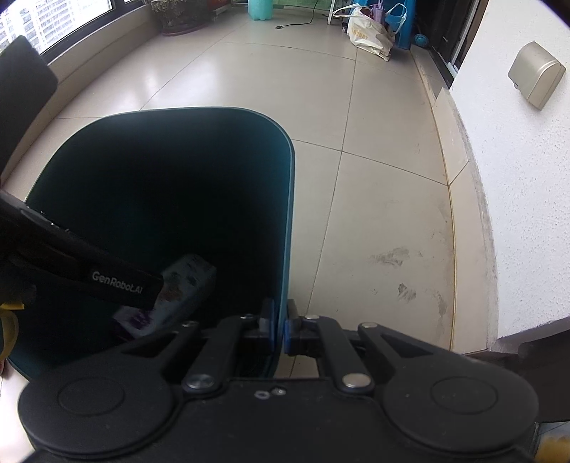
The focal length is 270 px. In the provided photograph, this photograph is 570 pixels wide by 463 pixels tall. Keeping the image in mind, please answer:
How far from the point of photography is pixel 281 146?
155 mm

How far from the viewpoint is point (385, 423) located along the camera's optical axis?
0.04 meters

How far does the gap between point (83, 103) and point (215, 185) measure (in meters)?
0.90

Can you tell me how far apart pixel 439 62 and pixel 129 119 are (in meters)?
1.22

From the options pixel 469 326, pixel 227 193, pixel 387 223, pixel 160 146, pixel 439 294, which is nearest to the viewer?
pixel 160 146

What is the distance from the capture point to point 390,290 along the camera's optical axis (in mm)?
409

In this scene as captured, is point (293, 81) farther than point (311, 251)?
Yes

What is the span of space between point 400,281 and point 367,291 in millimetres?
65

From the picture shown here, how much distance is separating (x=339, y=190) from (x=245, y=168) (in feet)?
1.06

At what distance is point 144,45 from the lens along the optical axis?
0.86 m

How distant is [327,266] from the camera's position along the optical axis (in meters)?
0.42

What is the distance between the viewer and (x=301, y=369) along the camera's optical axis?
346 mm

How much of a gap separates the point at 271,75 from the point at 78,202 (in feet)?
2.32

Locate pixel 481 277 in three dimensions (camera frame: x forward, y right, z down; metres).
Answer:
(0.344, 0.313, 0.055)

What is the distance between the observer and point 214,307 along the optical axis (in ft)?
1.05

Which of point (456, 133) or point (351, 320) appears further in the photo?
point (456, 133)

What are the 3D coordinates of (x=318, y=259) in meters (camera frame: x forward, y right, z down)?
(0.426, 0.050, 0.026)

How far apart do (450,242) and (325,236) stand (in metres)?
0.26

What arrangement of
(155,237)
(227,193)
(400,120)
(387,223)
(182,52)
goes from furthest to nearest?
(182,52)
(400,120)
(387,223)
(155,237)
(227,193)

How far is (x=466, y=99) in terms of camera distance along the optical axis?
0.48 m

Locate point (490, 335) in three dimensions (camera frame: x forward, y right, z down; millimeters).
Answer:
(284, 294, 133)

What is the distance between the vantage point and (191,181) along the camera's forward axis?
8.92 inches
